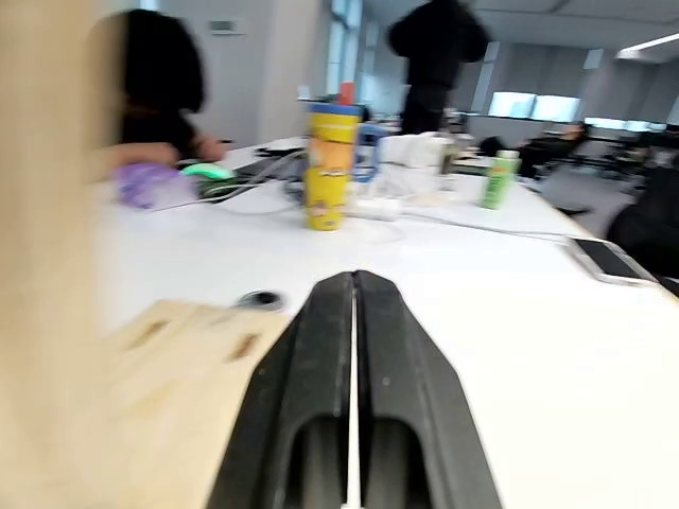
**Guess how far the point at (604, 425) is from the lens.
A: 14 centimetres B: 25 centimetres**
B

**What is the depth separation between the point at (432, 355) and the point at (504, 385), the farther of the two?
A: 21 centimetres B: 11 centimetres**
A

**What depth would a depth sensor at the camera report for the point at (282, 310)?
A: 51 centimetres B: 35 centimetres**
B

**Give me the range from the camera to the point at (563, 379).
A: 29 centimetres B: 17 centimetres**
A

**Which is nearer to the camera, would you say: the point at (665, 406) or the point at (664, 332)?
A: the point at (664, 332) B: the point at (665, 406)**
B

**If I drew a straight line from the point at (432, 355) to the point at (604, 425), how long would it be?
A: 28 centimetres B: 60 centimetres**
A

